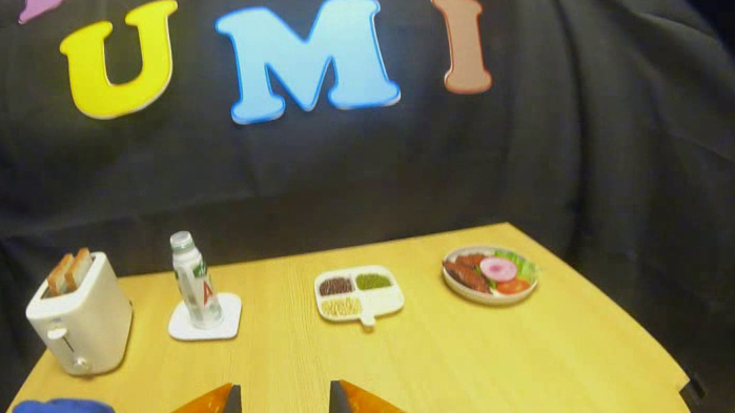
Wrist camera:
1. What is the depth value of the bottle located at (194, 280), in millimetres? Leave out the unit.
467
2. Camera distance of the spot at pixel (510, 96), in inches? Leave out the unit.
34.2
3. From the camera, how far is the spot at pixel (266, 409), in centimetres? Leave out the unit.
34.7
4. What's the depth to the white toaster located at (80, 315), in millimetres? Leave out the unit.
323
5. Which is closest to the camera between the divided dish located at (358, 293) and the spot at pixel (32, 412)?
spot at pixel (32, 412)
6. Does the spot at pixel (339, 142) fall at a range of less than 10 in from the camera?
Nope
